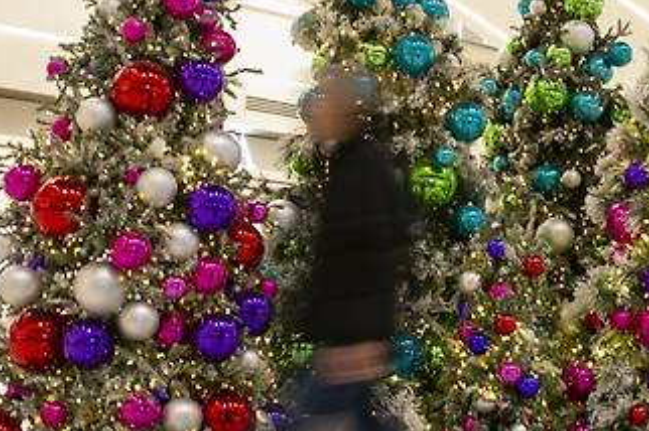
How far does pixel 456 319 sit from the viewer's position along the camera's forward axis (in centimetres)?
526

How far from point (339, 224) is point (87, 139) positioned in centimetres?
169

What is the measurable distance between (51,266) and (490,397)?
206 centimetres

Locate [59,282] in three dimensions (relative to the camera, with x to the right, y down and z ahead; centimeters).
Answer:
(-110, 28, 466)

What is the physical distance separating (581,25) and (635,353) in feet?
6.29

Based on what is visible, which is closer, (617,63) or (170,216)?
(170,216)

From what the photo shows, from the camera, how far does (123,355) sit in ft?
14.9

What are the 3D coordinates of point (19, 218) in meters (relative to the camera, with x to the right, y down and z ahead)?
(-1.32, 0.01, 4.85)

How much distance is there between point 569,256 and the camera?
6059mm

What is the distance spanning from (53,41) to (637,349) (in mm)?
7876

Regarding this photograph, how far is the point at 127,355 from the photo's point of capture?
454 centimetres

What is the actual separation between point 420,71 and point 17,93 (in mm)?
7068

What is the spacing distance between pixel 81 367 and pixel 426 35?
230cm

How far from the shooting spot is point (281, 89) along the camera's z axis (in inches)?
517

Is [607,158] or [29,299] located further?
[607,158]

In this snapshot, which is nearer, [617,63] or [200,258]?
[200,258]

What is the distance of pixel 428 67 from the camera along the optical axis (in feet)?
17.8

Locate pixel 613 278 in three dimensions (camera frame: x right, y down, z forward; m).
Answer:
(1.38, 0.30, 5.29)

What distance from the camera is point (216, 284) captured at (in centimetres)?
470

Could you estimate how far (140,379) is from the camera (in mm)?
4516

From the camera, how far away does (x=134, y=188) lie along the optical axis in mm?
4701
